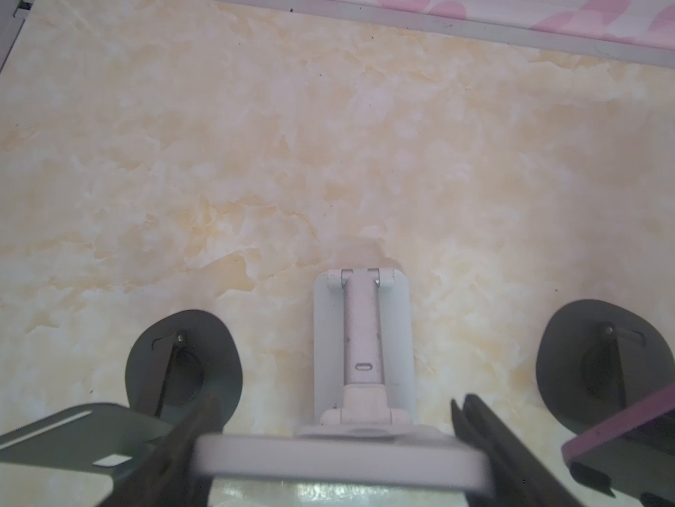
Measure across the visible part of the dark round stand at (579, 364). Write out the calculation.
Physical size ≈ 8.5 cm
Edge pixels: (538, 388), (651, 325)
Size in the image = √((651 - 538)² + (388 - 325)²) = 129 px
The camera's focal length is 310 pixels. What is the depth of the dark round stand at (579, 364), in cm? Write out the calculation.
Distance from the camera = focal length × physical size / size in the image = 310 × 8.5 / 129 = 20.4 cm
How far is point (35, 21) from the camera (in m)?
0.295
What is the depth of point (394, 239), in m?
0.229
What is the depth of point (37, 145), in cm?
26.7
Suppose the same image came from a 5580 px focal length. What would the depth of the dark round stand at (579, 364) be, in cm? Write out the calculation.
Distance from the camera = focal length × physical size / size in the image = 5580 × 8.5 / 129 = 367.7 cm
